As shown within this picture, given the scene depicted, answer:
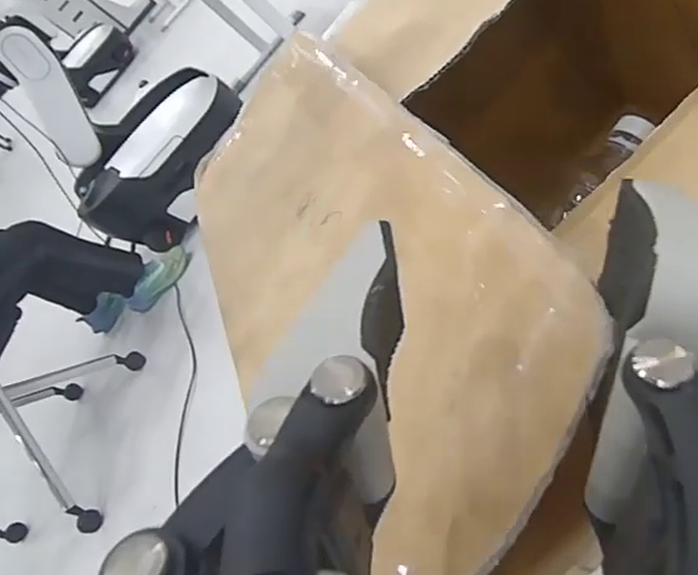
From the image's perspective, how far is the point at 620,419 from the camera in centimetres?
7.7

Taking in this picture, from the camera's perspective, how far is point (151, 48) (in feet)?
13.633

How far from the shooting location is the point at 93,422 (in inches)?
87.93

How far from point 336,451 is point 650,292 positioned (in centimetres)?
5.0

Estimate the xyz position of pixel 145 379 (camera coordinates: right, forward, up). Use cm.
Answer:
(-62.8, 211.9, -28.0)

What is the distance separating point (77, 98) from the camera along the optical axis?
2.154m

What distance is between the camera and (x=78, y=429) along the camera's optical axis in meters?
2.270

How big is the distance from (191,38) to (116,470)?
2618 mm

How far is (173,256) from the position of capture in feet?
7.374

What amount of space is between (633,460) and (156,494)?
6.044 ft

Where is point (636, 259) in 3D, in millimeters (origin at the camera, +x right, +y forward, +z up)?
(50, 98, 5)

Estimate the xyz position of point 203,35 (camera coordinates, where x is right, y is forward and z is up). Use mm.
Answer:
(-823, 3521, 1427)

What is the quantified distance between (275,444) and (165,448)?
186.3cm

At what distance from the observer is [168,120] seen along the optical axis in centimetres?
217.2

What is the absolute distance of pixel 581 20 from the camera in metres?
0.289

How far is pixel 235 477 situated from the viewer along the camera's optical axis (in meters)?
0.083

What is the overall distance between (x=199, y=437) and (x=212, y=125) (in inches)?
41.48

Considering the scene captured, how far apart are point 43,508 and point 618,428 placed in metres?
2.396
